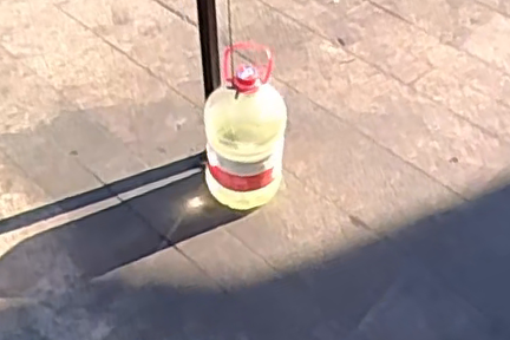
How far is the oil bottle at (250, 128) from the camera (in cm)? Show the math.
Opposite edges: (245, 41), (245, 212)
Actual size ≈ 33.4 cm
Apparent size = 212 - 41 = 171 px
Focal length ≈ 740 px
Distance from the camera = focal length · actual size / apparent size = 740 · 33.4 / 171 = 144.5 cm
